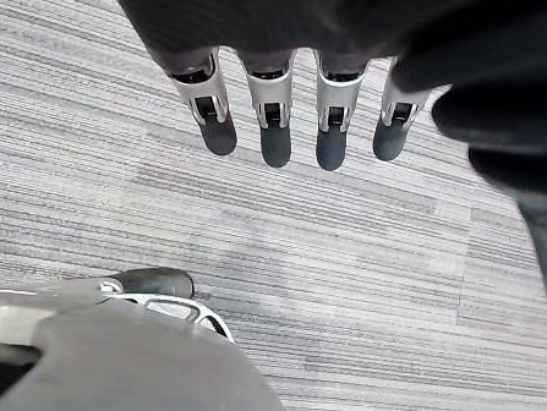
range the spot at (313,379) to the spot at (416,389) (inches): 7.8
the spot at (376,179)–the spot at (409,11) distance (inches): 23.7
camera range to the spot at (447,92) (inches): 2.9
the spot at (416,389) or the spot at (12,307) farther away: spot at (416,389)
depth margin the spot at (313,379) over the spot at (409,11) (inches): 20.4
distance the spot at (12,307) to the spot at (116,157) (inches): 18.1
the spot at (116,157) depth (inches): 22.2
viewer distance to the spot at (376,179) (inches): 25.2
